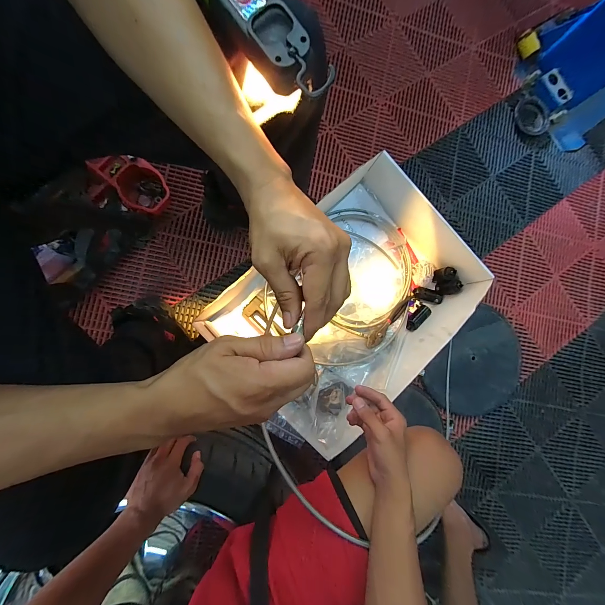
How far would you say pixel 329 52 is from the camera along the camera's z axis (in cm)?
82.6

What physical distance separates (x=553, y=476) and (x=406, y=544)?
90.4cm

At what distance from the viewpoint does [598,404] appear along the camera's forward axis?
887 mm

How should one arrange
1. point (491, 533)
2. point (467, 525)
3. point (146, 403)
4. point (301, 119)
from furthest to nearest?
point (491, 533) > point (467, 525) > point (301, 119) > point (146, 403)

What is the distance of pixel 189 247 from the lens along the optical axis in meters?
0.74

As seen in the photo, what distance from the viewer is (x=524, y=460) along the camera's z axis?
33.78 inches

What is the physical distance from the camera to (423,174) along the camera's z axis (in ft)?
2.82

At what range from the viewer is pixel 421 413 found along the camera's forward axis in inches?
30.61

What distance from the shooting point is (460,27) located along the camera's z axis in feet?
3.00

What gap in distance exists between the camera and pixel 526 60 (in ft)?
3.08

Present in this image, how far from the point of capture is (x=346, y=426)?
66.9 cm

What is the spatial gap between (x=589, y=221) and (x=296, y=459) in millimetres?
1278

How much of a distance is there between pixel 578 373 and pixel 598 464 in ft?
1.03

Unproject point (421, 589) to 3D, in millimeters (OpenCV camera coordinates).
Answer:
(135, 327, 308)

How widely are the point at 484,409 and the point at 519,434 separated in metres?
0.15

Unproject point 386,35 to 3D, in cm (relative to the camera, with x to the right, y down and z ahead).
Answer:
(27.4, -86.9, 87.6)

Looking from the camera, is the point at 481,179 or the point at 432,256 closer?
the point at 432,256

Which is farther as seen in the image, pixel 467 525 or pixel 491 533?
pixel 491 533

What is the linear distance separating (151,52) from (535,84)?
1.27 metres

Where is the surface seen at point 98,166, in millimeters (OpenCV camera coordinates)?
(-453, -302, 600)

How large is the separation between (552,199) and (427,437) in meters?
1.02

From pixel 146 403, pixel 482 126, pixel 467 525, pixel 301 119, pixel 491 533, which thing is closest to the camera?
pixel 146 403
